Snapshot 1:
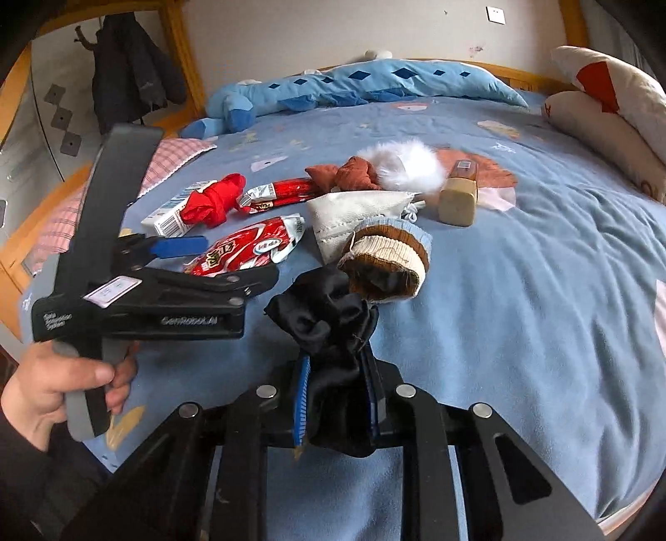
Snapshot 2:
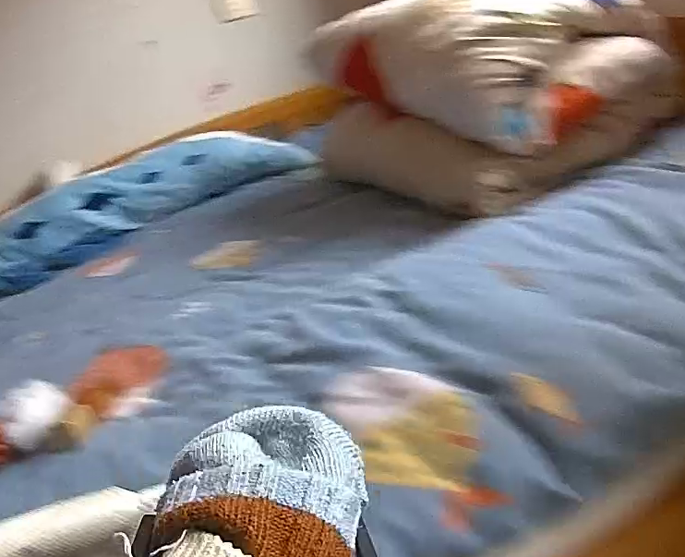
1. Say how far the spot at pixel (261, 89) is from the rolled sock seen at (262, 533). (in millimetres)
Approx. 1550mm
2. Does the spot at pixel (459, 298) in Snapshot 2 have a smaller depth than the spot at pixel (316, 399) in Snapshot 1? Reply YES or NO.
NO
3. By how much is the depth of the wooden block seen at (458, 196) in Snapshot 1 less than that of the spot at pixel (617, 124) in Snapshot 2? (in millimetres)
561mm
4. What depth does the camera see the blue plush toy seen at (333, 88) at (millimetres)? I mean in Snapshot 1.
Approx. 806mm
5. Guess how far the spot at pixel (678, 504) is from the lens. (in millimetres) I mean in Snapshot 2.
Approx. 317mm
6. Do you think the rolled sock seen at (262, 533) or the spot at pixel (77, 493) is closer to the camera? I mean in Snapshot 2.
The rolled sock seen at (262, 533)
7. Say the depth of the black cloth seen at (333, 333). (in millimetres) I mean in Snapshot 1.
Approx. 106mm
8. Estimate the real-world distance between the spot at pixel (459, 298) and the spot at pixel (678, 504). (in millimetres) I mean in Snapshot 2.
Approx. 253mm
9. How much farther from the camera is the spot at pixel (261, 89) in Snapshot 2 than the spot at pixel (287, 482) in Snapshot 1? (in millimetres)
1418mm
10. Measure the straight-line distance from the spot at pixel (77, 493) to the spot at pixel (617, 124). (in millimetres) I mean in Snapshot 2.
Approx. 801mm
